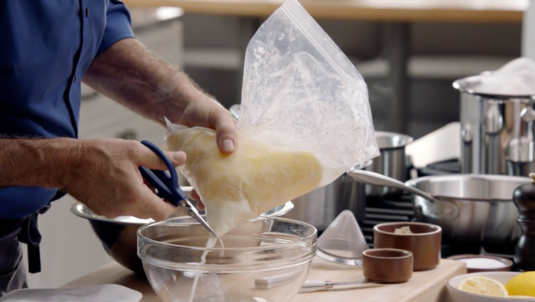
farther from lens, the small wooden bowl near (479, 267) or the scissors ... The small wooden bowl.
distance from camera to the spot at pixel (308, 246) ... 1.42 m.
the spot at pixel (391, 152)-the spot at pixel (477, 226) closer to camera ... The spot at pixel (477, 226).
range the conical strainer near (343, 241) to the spot at pixel (391, 152) ... 0.37 m.
the small wooden bowl near (479, 267) distance from the scissors near (170, 185) ... 0.52 m.
the conical strainer camera depth ... 1.65 m.
distance camera to the spot at pixel (121, 234) ... 1.54 m.
